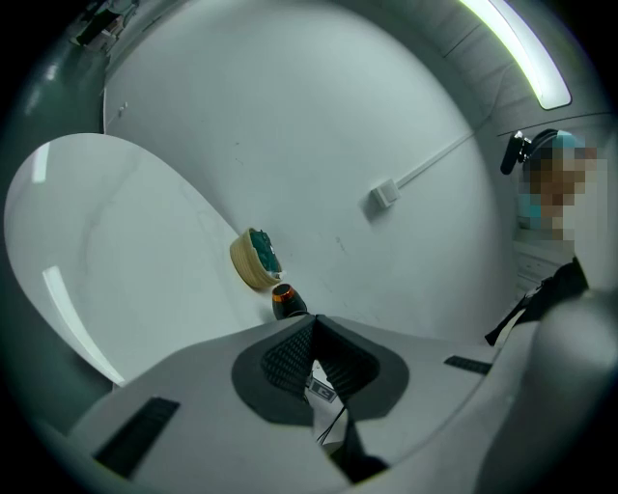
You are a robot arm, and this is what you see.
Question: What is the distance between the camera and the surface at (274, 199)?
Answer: Roughly 54.9 centimeters from the viewpoint.

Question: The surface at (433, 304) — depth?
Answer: 67.4 centimeters.

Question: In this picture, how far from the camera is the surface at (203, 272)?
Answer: I'd estimate 30.9 centimeters.

